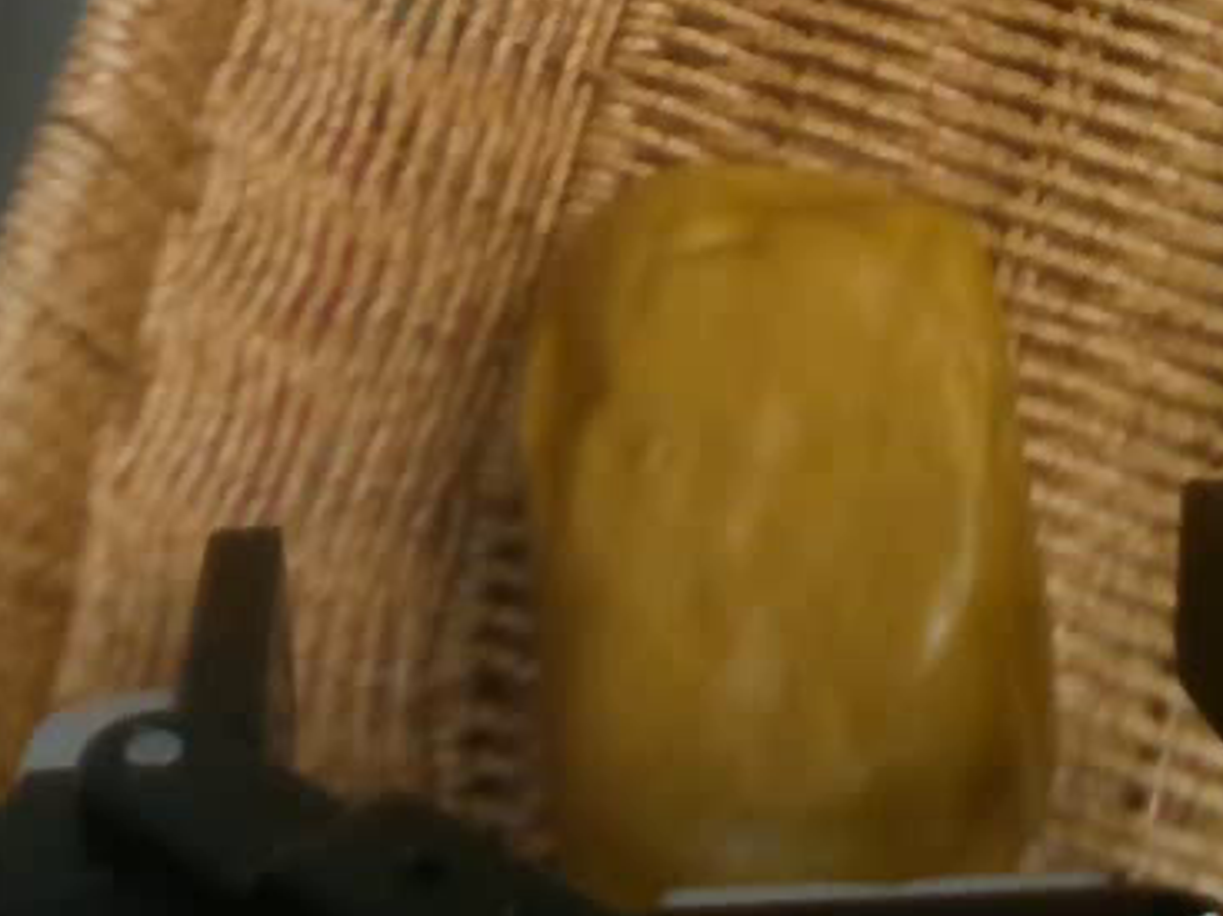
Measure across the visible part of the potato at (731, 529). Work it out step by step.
Actual span ≈ 5.3 cm
Opposite edges: (532, 543), (1027, 509)
Span in the image = √((1027 - 532)² + (543 - 509)²) = 496 px
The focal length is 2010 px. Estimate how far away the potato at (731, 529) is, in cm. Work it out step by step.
Distance = focal length · actual span / span in the image = 2010 · 5.3 / 496 = 21.5 cm
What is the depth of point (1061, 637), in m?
0.247
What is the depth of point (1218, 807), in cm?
23.8
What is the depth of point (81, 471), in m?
0.237
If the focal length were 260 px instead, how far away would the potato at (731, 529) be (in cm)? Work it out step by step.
Distance = focal length · actual span / span in the image = 260 · 5.3 / 496 = 2.8 cm
